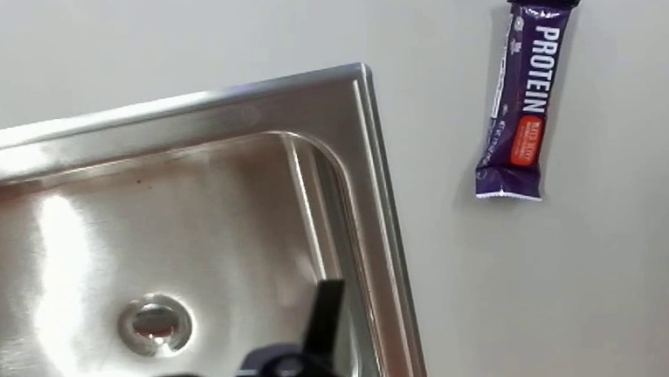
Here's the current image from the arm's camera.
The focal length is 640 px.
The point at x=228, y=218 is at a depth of 554 mm.
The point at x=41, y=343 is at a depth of 585 mm.
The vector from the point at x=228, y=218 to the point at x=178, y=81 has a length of 145 mm.
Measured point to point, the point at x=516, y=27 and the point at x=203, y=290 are 344 mm apart.
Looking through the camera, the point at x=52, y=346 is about 586 mm away.
